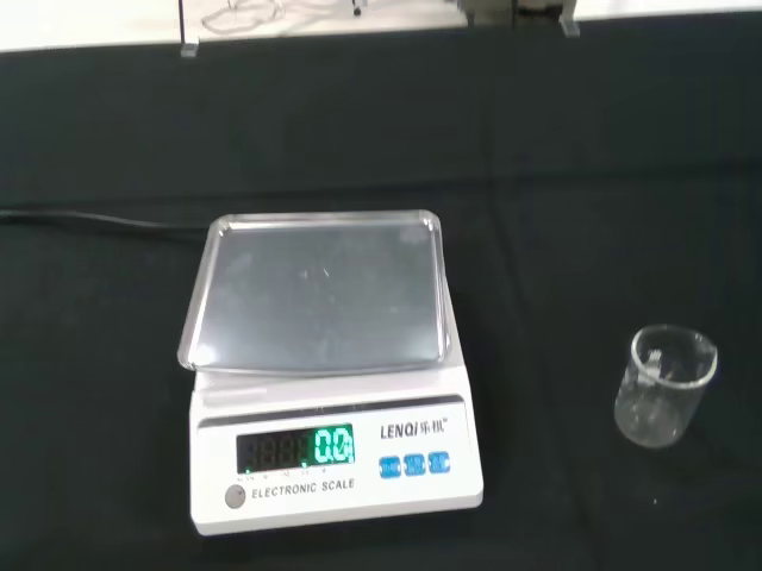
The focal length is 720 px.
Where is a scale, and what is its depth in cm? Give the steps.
Pixel: (331, 409)
Edge pixels: (195, 377), (459, 349)
Apparent size = √((459 − 195)² + (377 − 349)²) = 265 px
Physical size ≈ 18.0 cm
Distance = focal length × physical size ÷ apparent size = 720 × 18.0 ÷ 265 = 48.9 cm
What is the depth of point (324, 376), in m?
0.483
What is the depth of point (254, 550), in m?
0.466
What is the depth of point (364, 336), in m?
0.501
